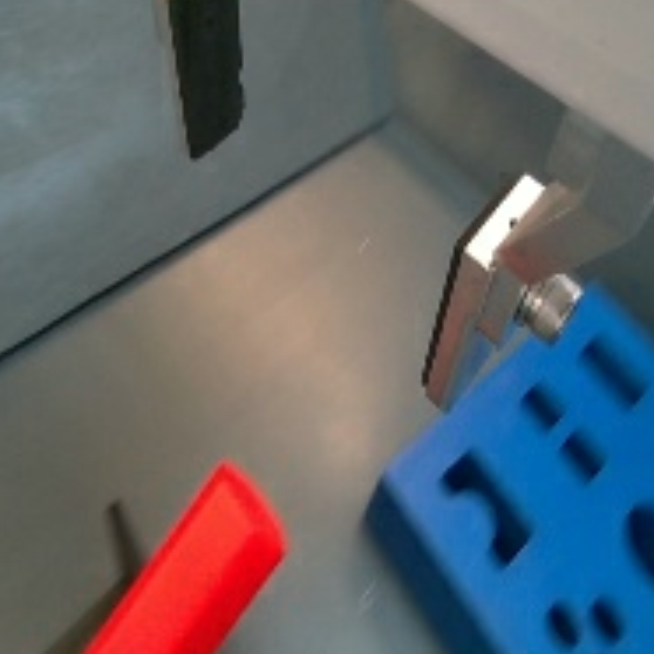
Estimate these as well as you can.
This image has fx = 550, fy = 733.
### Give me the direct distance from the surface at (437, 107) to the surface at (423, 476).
roughly 32.9 cm

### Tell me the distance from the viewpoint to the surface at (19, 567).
roughly 29.9 cm

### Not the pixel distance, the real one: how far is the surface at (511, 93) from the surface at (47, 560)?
roughly 46.6 cm

